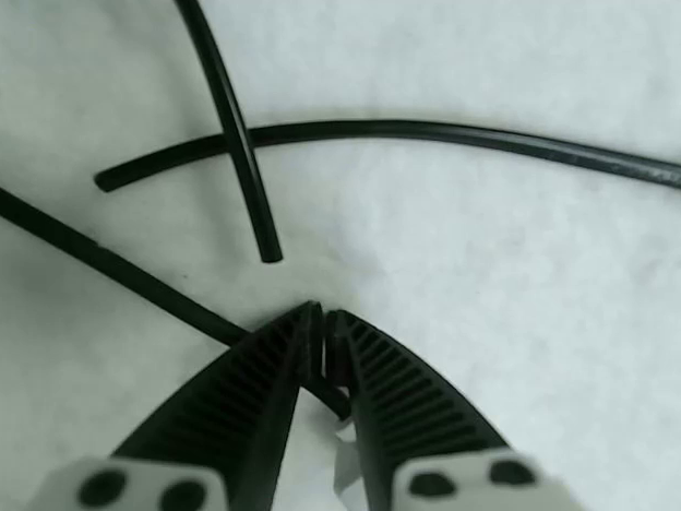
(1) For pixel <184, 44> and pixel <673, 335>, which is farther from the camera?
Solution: pixel <673, 335>
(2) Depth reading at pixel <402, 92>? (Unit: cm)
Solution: 10.5 cm
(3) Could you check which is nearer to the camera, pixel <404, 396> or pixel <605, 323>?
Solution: pixel <404, 396>
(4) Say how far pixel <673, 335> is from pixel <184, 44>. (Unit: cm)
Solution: 13.3 cm
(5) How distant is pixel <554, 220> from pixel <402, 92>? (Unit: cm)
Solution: 4.6 cm
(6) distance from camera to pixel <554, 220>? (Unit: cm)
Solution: 11.5 cm
